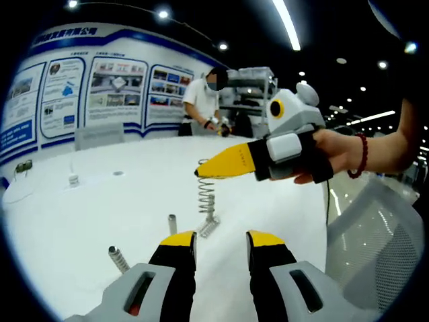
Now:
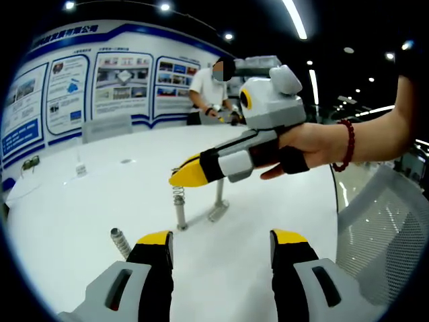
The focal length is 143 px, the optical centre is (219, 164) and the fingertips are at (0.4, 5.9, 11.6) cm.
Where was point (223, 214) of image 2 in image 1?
[214, 230]
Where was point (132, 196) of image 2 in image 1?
[126, 210]
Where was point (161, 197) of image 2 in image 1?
[155, 212]
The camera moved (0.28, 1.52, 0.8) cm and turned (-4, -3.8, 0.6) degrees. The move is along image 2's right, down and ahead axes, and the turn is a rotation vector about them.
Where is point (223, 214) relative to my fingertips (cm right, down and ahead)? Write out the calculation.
Match in image 1: (214, 230)
Lens distortion: small
Corrected for the turn = (214, 230) rotated by (4, 3.8, -0.6) degrees = (224, 218)
Parallax in y = 218 - 214 = 4 px, too small to triangulate
Estimated depth ≈ 23.9 cm
Right of the camera ≈ 0.7 cm
Down from the camera ≈ 8.8 cm
From the fingertips = (right, down, depth) - fingertips = (0.7, 8.8, 23.9) - (0.4, 5.9, 11.6) = (0.3, 2.9, 12.3) cm
Is that point where the fingertips would close? no
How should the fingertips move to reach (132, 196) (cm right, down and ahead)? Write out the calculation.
Match in image 1: (126, 210)
Lens distortion: too large to triangulate
Estimated depth ≈ 25.6 cm
Right of the camera ≈ -18.4 cm
Down from the camera ≈ 6.7 cm
From the fingertips = (right, down, depth) - fingertips = (-18.4, 6.7, 25.6) - (0.4, 5.9, 11.6) = (-18.8, 0.8, 14.0) cm
Is that point where the fingertips would close? no
